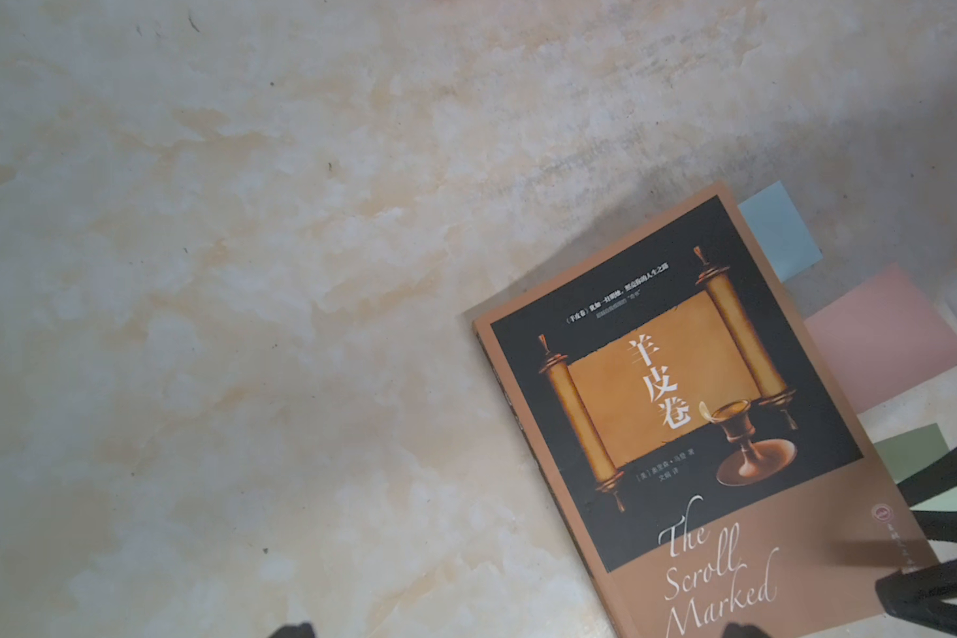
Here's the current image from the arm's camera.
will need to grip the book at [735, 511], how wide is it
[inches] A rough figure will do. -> About 6 inches
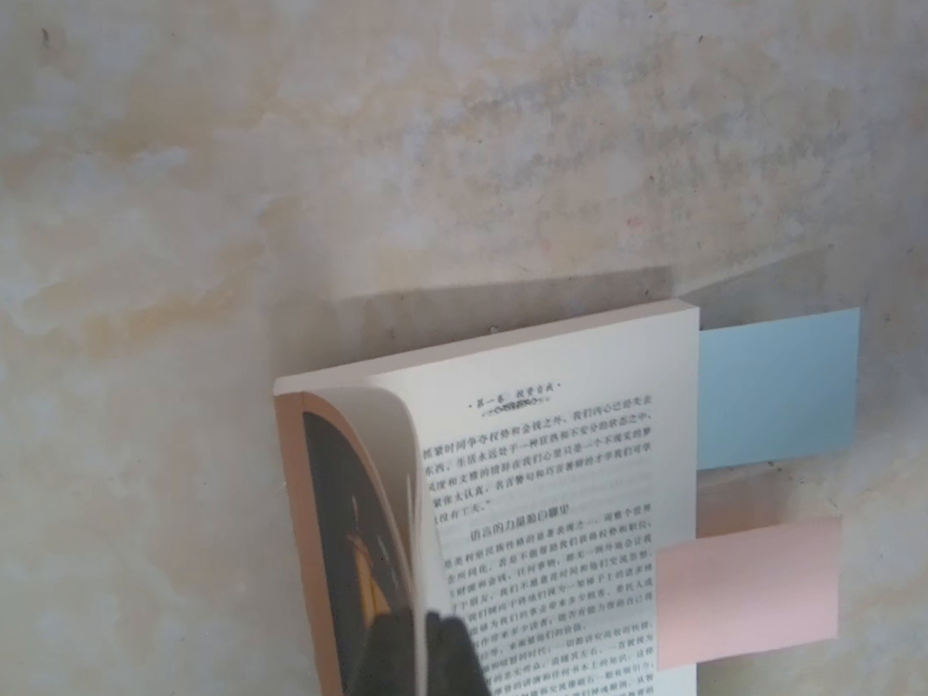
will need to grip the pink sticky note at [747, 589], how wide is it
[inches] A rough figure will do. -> About 2 inches
